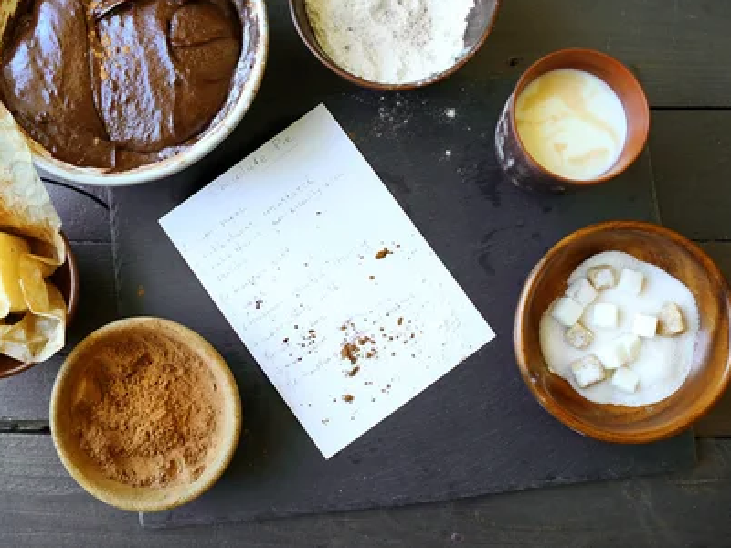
Distance of the wooden bowl of sugar cubes at x=627, y=333 relative to the white paper note at x=326, y=280? Answer in cm. Round it. Number only. 22
How far away from the viewer does the wooden bowl of sugar cubes at x=627, y=333 sit? Answer in cm. Round it. Number only. 78
In this picture, how far from the camera is the white paper note? Answer in cm. Round it. Number only. 80
